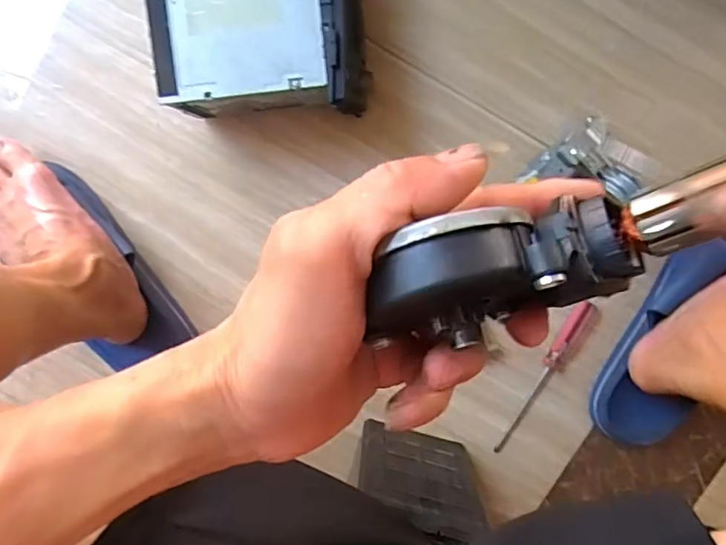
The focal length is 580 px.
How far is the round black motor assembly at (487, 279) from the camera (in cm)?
19.6
